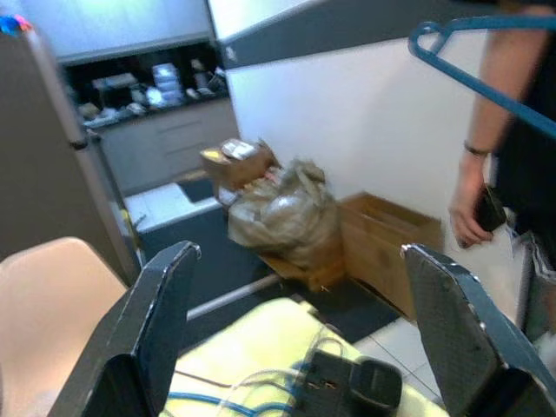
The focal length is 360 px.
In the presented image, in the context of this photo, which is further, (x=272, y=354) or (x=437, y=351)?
(x=272, y=354)

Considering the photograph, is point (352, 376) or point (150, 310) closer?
point (150, 310)

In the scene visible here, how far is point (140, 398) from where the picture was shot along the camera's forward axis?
7.1 cm

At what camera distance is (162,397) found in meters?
0.08

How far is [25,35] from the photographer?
133.0 centimetres

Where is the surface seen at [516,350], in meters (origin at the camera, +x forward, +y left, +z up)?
(0.065, -0.044, -0.027)

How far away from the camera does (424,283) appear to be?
9.7 cm

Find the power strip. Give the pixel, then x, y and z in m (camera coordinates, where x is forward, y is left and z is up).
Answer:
(347, 381), at (0.332, -0.065, -0.166)

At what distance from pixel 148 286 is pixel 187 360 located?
43.1cm

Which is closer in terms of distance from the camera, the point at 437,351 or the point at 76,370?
the point at 76,370

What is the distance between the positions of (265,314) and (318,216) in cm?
104.9

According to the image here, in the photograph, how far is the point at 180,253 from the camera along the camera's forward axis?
9.8cm

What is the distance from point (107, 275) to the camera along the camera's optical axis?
973 mm

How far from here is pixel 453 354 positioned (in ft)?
0.26

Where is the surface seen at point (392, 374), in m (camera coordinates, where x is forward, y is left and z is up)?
(0.324, -0.104, -0.156)

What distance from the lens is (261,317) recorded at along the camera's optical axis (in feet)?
1.68
